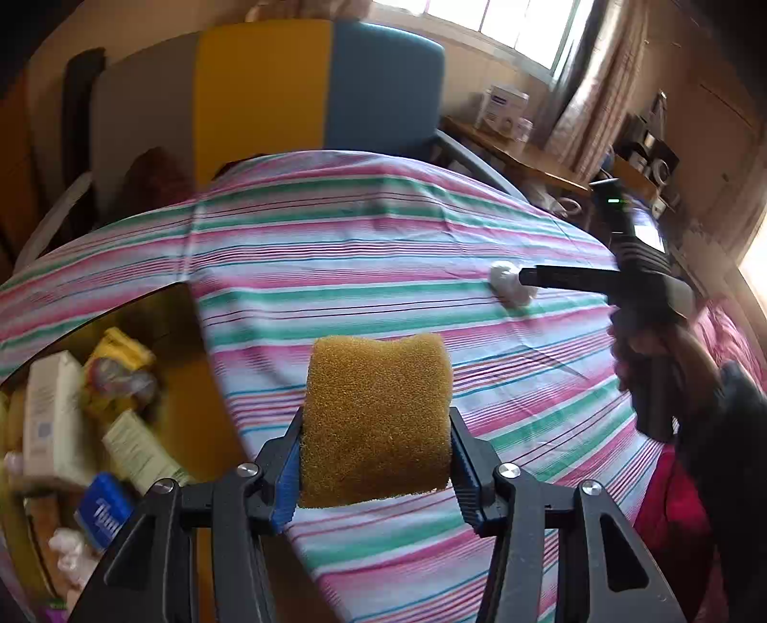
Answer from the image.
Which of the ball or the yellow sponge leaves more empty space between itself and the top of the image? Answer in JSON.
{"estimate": "the yellow sponge"}

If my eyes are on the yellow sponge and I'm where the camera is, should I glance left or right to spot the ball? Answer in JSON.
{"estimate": "right"}

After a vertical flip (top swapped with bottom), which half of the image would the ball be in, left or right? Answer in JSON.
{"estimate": "right"}

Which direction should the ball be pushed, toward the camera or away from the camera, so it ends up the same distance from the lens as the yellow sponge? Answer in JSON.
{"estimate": "toward the camera"}

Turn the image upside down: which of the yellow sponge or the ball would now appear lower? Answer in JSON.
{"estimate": "the ball"}

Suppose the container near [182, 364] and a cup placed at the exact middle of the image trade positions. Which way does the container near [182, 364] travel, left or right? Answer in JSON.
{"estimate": "right"}

